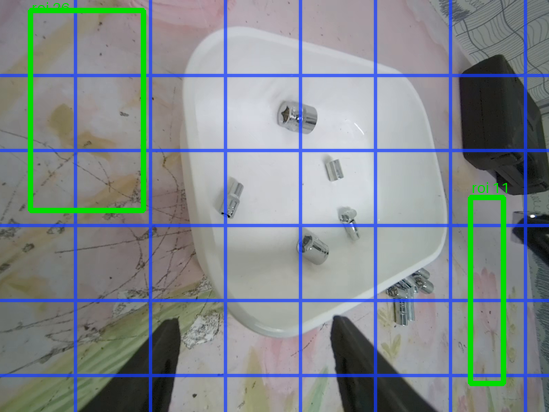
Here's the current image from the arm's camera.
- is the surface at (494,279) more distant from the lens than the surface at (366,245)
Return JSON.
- {"result": true}
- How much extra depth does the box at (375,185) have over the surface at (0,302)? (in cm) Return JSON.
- {"result_cm": 17.5}
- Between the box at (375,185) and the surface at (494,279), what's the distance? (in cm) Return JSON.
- {"result_cm": 34.5}
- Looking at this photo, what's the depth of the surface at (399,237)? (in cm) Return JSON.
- {"result_cm": 26.4}
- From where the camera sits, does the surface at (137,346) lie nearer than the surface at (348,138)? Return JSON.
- {"result": true}
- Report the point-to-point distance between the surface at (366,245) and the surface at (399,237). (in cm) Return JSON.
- {"result_cm": 3.7}
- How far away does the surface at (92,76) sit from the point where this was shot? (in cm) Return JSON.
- {"result_cm": 14.1}
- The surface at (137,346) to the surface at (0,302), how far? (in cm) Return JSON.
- {"result_cm": 7.3}
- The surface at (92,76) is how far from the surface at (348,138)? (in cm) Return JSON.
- {"result_cm": 23.8}
